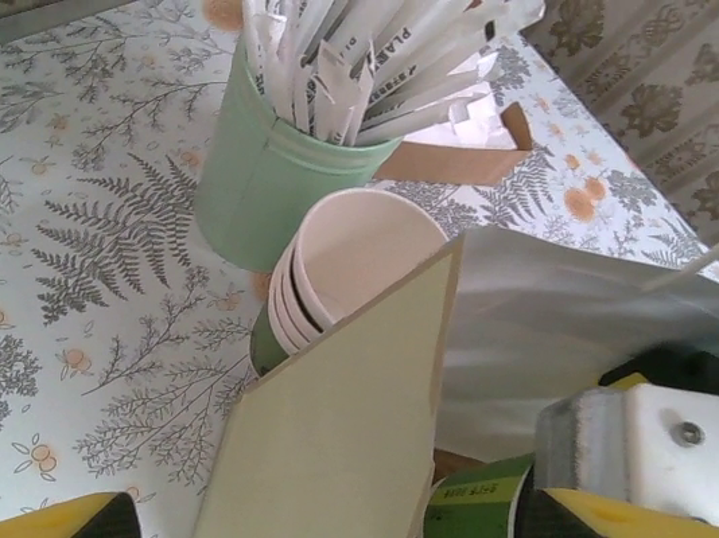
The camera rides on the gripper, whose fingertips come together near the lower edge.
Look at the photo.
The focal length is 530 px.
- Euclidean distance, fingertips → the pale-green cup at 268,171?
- 23.4 centimetres
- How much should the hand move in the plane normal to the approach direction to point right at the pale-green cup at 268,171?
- 3.3 centimetres left, 2.1 centimetres up
